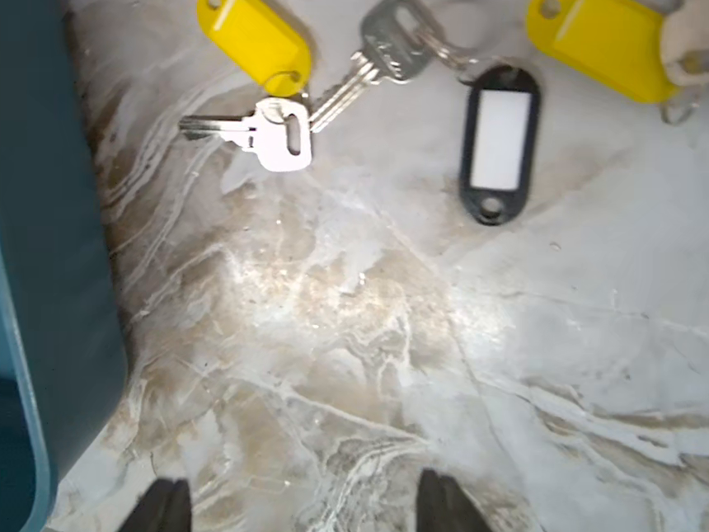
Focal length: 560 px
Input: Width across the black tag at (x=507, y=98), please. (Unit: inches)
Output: 0.9 in
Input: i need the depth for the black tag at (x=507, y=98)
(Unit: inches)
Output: 6.8 in
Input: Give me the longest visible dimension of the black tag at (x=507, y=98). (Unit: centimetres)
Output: 4.8 cm
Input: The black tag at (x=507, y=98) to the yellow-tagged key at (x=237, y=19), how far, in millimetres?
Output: 93 mm
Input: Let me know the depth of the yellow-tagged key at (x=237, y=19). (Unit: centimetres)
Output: 19.3 cm
